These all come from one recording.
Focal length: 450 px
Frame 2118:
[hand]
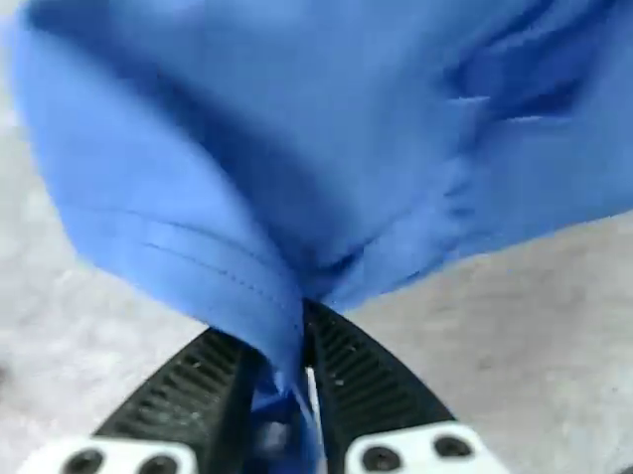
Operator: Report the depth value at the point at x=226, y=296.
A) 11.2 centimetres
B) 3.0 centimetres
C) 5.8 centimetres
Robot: A) 11.2 centimetres
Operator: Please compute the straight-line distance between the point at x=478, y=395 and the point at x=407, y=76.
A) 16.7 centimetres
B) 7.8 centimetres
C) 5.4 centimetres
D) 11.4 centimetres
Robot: A) 16.7 centimetres
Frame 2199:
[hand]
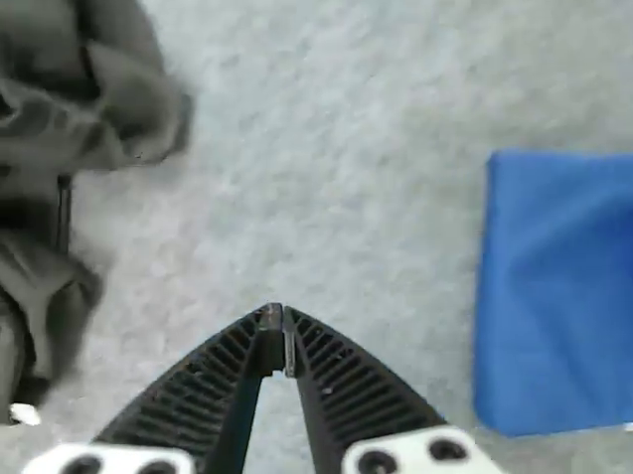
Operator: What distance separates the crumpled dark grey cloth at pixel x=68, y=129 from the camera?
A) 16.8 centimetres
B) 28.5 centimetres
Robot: A) 16.8 centimetres
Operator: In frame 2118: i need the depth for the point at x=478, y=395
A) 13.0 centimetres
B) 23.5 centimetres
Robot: B) 23.5 centimetres
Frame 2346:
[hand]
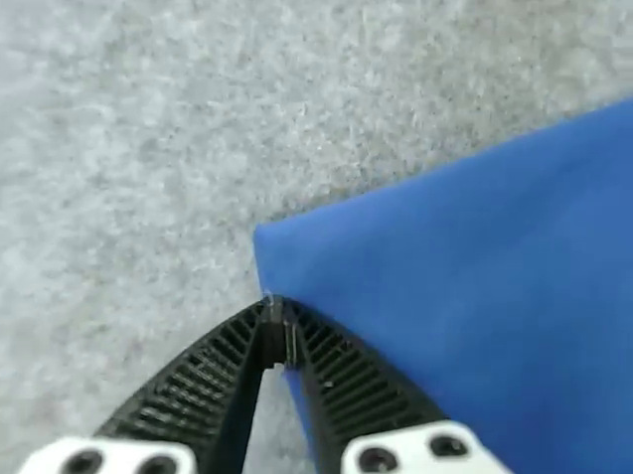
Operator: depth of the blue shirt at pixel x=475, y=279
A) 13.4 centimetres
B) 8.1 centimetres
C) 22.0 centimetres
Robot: A) 13.4 centimetres
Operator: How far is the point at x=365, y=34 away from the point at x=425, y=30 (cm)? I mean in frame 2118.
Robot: 1.8 centimetres
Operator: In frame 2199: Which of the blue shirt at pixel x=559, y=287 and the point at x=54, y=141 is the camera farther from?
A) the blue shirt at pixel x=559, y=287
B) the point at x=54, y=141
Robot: A) the blue shirt at pixel x=559, y=287
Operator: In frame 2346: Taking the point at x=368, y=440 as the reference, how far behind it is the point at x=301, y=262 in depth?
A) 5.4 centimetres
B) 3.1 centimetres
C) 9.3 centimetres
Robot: A) 5.4 centimetres
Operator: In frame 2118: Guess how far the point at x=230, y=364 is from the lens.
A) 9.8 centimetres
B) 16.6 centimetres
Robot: A) 9.8 centimetres
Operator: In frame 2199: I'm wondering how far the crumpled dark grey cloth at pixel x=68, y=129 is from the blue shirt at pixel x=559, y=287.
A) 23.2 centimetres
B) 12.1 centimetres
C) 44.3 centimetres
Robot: A) 23.2 centimetres
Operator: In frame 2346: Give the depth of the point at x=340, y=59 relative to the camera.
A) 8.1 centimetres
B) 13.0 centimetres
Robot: B) 13.0 centimetres
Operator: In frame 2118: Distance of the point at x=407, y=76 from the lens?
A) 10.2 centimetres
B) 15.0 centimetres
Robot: B) 15.0 centimetres
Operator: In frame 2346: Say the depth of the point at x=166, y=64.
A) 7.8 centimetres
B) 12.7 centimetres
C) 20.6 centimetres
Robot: B) 12.7 centimetres
